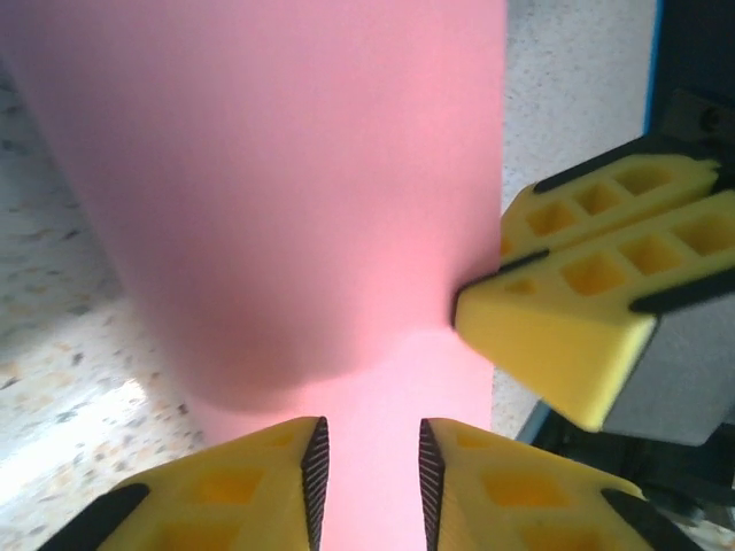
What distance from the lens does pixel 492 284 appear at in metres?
0.10

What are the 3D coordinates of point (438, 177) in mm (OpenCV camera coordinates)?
(14, -19, 87)

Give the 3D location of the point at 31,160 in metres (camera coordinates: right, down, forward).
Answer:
(-0.069, -0.024, 0.091)

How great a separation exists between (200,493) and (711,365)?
0.10m

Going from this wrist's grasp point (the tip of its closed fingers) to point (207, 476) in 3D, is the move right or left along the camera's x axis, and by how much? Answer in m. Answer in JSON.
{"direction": "left", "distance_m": 0.026}

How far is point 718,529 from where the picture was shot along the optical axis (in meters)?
0.35

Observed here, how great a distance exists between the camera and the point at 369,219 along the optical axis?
86 millimetres

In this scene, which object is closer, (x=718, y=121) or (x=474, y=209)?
(x=474, y=209)

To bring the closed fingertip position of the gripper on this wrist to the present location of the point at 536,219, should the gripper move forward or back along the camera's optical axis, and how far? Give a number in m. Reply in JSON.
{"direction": "forward", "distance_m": 0.021}

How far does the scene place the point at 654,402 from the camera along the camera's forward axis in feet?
0.31

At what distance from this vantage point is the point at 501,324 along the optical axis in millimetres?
99

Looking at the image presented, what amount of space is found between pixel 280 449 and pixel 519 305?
0.182ft

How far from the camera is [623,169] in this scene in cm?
11.1

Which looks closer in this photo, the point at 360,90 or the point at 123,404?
the point at 360,90

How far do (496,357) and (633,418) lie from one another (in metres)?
0.03

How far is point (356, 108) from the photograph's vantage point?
2.95 inches

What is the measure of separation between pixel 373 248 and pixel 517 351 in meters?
0.04

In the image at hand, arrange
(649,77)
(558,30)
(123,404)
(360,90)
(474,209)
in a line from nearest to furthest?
(360,90) < (474,209) < (123,404) < (558,30) < (649,77)

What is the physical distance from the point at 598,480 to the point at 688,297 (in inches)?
1.53

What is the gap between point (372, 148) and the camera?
0.260ft

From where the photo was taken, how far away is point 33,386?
3.92 inches

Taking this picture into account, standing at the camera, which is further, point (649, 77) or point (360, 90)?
point (649, 77)

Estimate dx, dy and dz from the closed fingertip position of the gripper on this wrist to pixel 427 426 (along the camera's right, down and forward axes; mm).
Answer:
(11, -5, -6)

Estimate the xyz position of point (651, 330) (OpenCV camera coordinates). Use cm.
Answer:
(5.2, 1.0, 8.1)

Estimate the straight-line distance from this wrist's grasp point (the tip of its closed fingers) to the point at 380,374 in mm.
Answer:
17

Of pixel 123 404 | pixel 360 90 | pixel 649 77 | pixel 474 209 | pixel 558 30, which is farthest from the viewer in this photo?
pixel 649 77

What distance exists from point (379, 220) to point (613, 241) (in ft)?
0.17
